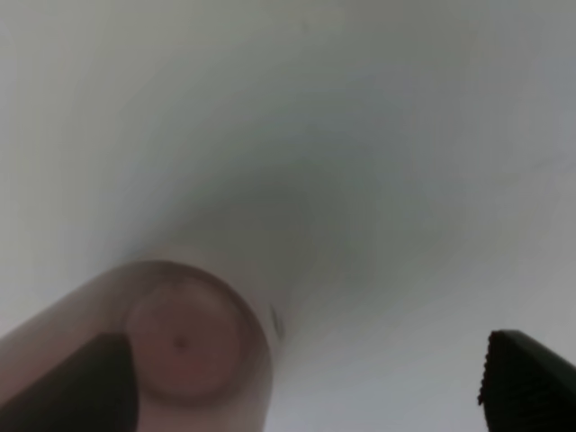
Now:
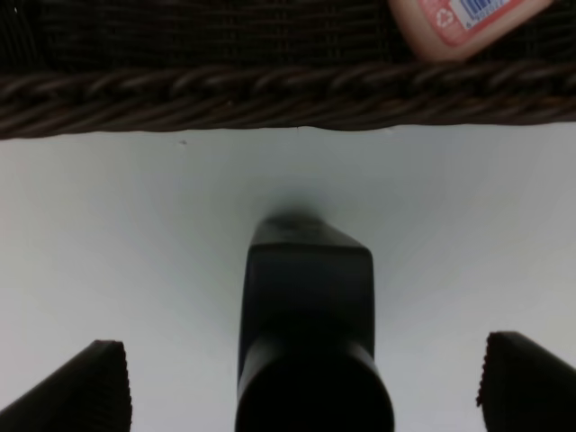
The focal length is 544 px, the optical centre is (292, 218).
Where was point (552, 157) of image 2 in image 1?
out of view
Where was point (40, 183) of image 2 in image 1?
out of view
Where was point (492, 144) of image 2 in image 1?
out of view
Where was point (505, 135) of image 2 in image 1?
out of view
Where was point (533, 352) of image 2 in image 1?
on the gripper
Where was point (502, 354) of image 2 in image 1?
on the gripper
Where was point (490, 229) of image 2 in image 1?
out of view
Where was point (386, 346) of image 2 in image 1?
out of view
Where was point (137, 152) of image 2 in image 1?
out of view
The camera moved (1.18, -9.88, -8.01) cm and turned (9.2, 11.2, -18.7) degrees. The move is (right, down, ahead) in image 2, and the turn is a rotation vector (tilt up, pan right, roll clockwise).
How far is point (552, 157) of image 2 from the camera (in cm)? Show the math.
In image 1: out of view, so can't triangulate
Depth ~ 23.3 cm
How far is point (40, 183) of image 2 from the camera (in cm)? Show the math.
In image 1: out of view, so can't triangulate
Depth ~ 21.7 cm
